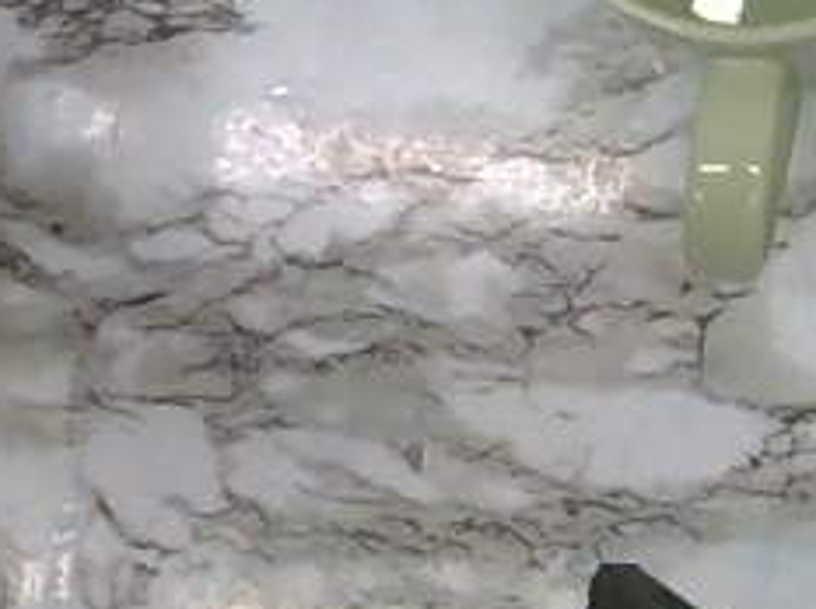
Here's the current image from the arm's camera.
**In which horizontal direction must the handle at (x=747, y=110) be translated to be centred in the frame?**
Left.

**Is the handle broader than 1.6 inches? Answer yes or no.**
No.

